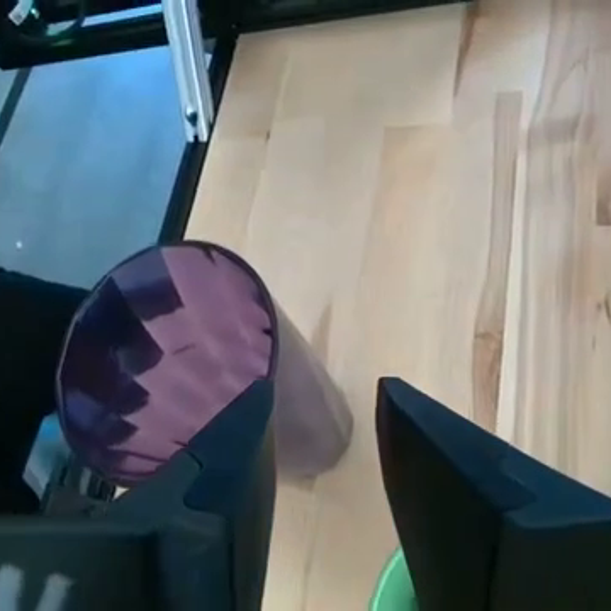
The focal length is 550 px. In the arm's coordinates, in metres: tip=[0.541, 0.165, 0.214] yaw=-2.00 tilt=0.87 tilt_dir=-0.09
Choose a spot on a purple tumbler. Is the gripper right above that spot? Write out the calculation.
Purple tumbler: at (180, 333)
Where the gripper would land: (451, 505)
Gap right in the picture: about -0.079 m
Gap up in the picture: about 0.052 m
Picture right, in the arm's axes = (cos(yaw), sin(yaw)) = (cos(-2.00), sin(-2.00)) = (-0.416, -0.909)
Picture up, in the arm's axes = (-sin(yaw), cos(yaw)) = (0.909, -0.416)
Move = gap right * picture right + gap up * picture up = -0.079 * (-0.416, -0.909) + 0.052 * (0.909, -0.416) = (0.080, 0.050) m
Target = tip + move = (0.541, 0.165) + (0.080, 0.050) = (0.621, 0.215) m
Length of the move = sqrt(0.080^2 + 0.050^2) = 0.094 m
Lined up (within 0.02 m)? 0.094 >= 0.02, so no
